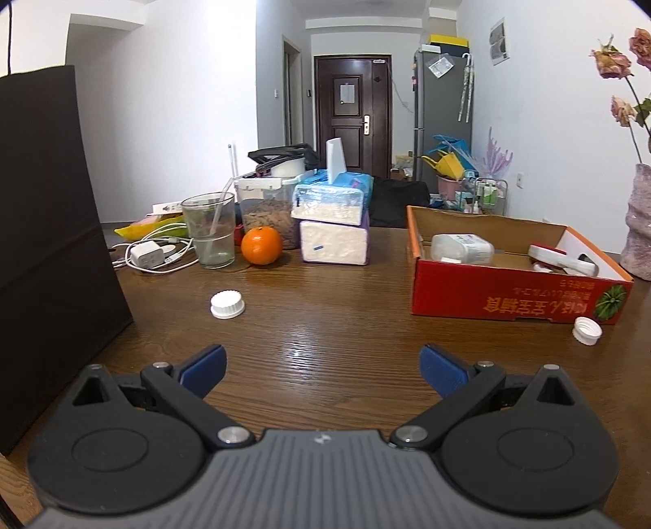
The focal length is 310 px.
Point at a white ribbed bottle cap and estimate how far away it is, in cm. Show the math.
Position in the image: (227, 304)
Opposite edges: (210, 304), (244, 304)
Span in pixels = 244 - 210 = 34 px
Actual span ≈ 4.1 cm
Depth = focal length * actual span / span in pixels = 310 * 4.1 / 34 = 37.4 cm
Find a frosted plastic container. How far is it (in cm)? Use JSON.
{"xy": [464, 248], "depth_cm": 41.7}
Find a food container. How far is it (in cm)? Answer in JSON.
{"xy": [265, 199], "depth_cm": 49.2}
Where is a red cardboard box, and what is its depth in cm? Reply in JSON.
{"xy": [507, 289], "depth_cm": 30.1}
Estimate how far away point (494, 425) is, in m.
0.057
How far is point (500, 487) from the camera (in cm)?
3.8
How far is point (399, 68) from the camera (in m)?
3.771
